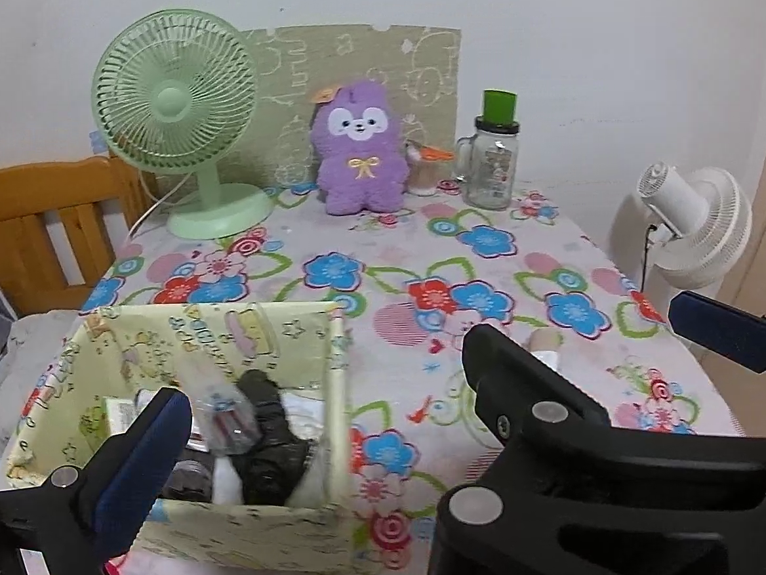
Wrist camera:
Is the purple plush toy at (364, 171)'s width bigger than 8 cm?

Yep

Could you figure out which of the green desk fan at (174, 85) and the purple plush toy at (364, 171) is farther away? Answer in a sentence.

The purple plush toy lies farther out.

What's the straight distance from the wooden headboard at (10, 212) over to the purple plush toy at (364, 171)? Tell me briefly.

Looks like 75.6 cm.

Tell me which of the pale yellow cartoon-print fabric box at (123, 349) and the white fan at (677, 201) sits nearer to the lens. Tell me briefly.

The pale yellow cartoon-print fabric box.

